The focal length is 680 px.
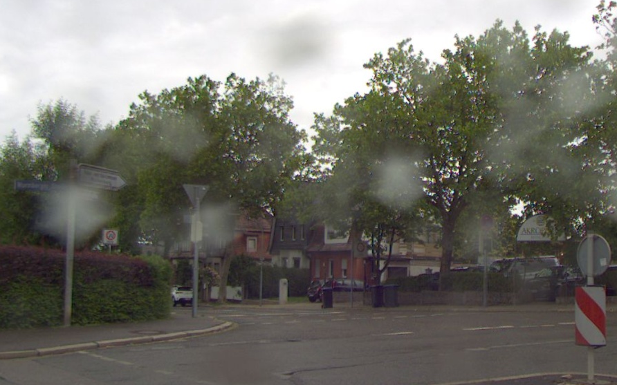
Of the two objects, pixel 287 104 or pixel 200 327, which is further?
pixel 287 104

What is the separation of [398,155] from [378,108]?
2.56 metres

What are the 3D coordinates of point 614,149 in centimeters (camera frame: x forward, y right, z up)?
(2498, 1147, 154)

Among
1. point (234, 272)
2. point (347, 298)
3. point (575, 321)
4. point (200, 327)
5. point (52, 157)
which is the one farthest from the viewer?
point (234, 272)

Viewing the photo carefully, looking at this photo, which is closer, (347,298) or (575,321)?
(575,321)

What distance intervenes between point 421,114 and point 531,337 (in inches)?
911

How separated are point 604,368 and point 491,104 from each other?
23.8 meters

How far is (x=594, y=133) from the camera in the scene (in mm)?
23180

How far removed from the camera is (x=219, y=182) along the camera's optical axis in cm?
4570

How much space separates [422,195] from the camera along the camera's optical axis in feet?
105

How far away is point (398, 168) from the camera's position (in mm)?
31619

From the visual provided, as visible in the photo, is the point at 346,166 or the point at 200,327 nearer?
the point at 200,327

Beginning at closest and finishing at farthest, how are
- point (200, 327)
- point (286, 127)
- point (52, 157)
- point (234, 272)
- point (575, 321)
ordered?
point (575, 321) < point (200, 327) < point (52, 157) < point (286, 127) < point (234, 272)

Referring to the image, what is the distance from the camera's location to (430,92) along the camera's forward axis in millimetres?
30750

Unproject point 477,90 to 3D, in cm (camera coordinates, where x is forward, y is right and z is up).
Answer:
(3014, 755, 433)

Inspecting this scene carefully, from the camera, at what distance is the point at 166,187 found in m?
46.8

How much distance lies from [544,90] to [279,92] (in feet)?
80.5

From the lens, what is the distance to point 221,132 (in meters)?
45.5

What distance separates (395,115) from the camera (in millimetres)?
28975

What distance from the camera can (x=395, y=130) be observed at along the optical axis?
28600mm

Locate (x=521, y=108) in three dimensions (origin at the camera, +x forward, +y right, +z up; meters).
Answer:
(27.41, 8.68, 3.30)

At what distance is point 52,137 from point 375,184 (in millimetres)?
14489

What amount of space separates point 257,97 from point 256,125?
13.2 ft
